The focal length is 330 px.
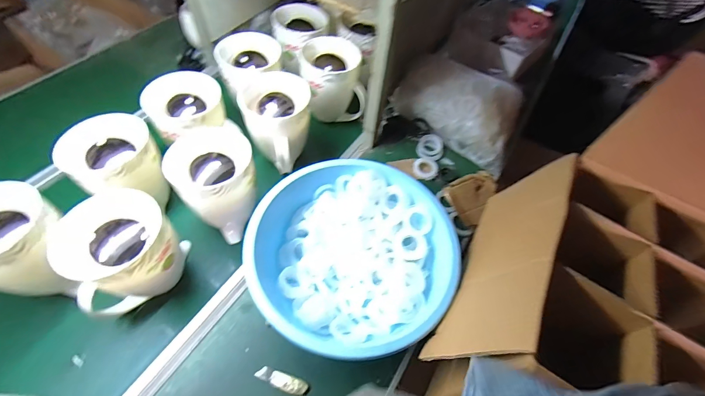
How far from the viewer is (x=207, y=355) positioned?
585 millimetres

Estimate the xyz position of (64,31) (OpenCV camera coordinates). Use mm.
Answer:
(-1301, -753, 1475)

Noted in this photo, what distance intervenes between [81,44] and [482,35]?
1.746 metres

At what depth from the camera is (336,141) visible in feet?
3.415

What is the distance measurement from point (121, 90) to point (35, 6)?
82.6 centimetres

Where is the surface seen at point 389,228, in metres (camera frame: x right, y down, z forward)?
(0.075, 0.062, 0.662)

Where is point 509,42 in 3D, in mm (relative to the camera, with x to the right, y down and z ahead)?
(490, -487, 1022)

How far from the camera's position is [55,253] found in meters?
0.493

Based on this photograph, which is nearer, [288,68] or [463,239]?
[463,239]

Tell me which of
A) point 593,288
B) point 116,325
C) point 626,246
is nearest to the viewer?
point 593,288

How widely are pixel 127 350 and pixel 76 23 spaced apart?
1.664m

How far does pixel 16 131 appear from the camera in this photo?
0.932 m

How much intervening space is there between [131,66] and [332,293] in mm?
1049

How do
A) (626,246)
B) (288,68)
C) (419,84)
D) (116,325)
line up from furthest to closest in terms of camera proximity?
1. (288,68)
2. (419,84)
3. (116,325)
4. (626,246)

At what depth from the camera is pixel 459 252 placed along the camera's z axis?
1.917ft

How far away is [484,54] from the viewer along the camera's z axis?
1.071 m

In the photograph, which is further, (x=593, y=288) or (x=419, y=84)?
(x=419, y=84)

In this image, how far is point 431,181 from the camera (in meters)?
0.854

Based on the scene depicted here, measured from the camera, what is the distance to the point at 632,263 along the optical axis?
48.5cm

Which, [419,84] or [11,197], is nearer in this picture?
[11,197]

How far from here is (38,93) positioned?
0.952 meters

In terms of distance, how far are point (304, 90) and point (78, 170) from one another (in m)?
0.461

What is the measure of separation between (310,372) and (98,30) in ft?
6.016
